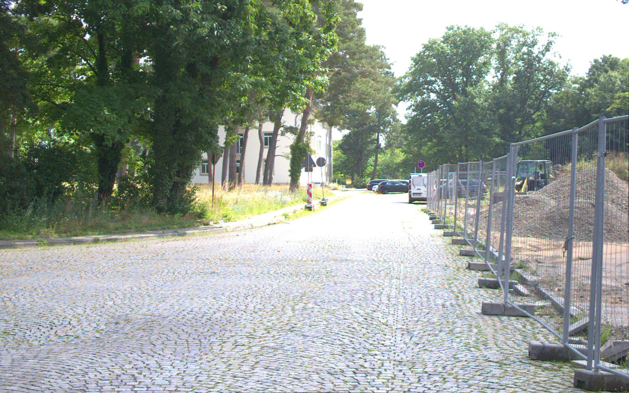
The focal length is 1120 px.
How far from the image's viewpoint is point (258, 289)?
15.0m

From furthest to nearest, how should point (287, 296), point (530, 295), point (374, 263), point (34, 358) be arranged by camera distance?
1. point (374, 263)
2. point (530, 295)
3. point (287, 296)
4. point (34, 358)

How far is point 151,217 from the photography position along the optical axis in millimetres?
34991

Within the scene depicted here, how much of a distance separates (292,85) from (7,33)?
9110 millimetres

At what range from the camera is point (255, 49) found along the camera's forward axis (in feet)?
115

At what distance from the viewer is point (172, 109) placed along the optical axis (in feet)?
120

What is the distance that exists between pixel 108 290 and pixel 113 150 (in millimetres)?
23569

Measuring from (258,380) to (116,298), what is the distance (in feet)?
19.5

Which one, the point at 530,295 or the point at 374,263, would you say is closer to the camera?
the point at 530,295

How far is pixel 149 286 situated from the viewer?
613 inches

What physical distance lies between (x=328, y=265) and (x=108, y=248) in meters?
7.26

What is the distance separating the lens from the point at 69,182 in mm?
35045

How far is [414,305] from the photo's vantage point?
1378 centimetres

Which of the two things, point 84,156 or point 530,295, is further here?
point 84,156

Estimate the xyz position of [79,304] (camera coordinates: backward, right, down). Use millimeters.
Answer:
(-13481, -2803, 1337)

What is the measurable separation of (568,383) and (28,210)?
88.5ft

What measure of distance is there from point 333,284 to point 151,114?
2500 cm

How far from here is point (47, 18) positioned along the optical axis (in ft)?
131

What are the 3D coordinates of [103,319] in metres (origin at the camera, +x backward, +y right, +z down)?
(-12.21, -2.27, 1.37)

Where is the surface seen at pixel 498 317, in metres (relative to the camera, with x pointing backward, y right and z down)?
(-12.68, 2.10, 1.40)

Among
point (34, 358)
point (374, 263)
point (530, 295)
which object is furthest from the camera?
point (374, 263)

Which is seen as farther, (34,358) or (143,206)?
(143,206)

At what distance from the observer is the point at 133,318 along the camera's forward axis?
12.0 m
